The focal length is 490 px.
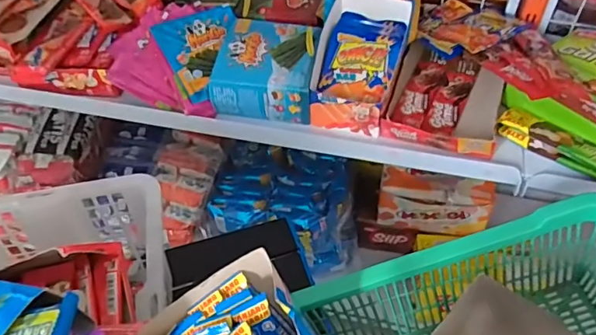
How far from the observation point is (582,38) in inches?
25.77

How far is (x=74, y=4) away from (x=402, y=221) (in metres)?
0.629

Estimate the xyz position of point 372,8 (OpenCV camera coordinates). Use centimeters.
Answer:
(9.9, -21.0, 64.4)

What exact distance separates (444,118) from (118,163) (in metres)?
0.578

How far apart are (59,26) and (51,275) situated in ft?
1.446

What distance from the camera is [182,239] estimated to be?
0.798 metres

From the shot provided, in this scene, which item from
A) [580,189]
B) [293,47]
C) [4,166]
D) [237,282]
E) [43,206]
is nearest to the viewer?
[237,282]

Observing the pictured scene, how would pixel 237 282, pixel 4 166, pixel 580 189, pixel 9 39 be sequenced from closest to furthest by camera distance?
1. pixel 237 282
2. pixel 580 189
3. pixel 9 39
4. pixel 4 166

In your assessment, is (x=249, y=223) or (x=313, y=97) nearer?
(x=313, y=97)

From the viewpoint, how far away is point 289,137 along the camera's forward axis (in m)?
0.681

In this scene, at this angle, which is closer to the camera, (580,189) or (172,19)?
(580,189)

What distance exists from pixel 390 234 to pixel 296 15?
42.3cm

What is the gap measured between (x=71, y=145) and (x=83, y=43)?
0.208 m

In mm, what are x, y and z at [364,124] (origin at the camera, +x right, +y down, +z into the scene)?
(86, -55, 624)

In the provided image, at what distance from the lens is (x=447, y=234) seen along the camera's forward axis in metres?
0.841

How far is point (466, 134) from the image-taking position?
61.2 cm

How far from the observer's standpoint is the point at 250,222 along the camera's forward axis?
2.643ft

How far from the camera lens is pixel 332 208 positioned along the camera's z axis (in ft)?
2.617

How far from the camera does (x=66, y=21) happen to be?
2.455ft

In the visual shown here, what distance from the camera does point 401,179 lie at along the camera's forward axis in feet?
2.655

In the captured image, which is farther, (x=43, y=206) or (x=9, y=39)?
(x=9, y=39)

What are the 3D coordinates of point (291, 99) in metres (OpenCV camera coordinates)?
(-0.007, -0.085, 0.621)

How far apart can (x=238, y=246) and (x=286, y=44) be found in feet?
1.223
